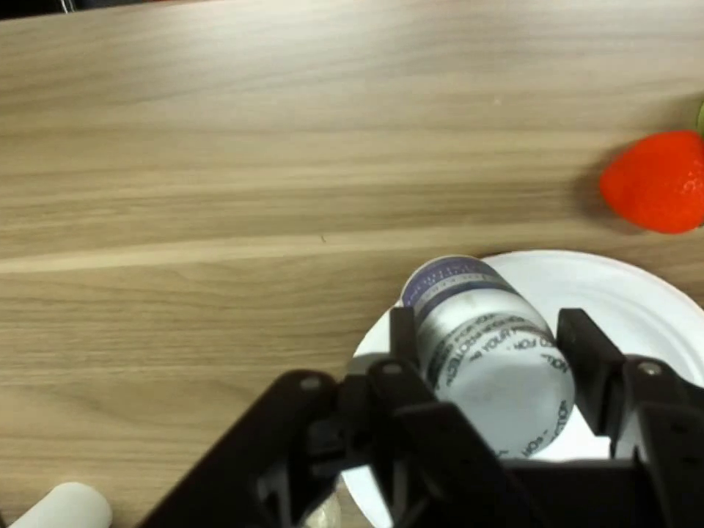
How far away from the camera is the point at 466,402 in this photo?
5.62 inches

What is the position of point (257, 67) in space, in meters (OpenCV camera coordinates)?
(-0.045, -0.095, 0.264)

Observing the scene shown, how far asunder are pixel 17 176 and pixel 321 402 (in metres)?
0.270

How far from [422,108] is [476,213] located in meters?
0.058

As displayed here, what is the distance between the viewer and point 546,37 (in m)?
0.237

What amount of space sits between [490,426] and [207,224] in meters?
0.201

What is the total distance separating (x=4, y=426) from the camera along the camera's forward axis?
0.366 meters

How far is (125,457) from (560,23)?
0.356 m

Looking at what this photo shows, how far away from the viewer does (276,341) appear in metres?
0.312

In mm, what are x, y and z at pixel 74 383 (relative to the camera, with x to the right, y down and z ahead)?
(-170, 74, 345)

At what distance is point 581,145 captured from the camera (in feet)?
0.817

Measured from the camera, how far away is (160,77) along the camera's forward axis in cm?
27.4

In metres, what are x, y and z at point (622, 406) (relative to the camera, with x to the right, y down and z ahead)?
(0.063, 0.033, 0.120)

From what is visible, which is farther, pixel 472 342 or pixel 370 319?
pixel 370 319

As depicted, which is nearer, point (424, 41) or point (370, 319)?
point (424, 41)

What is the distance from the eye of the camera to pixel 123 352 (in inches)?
13.03

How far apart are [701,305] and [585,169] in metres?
0.095

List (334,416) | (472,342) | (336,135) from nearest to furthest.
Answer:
(334,416)
(472,342)
(336,135)

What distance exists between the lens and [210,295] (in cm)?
30.9

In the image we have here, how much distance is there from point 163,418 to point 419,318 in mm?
230

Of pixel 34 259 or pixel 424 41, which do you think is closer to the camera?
pixel 424 41

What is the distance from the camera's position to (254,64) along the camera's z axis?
0.264m

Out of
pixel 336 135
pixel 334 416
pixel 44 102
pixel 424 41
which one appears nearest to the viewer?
pixel 334 416
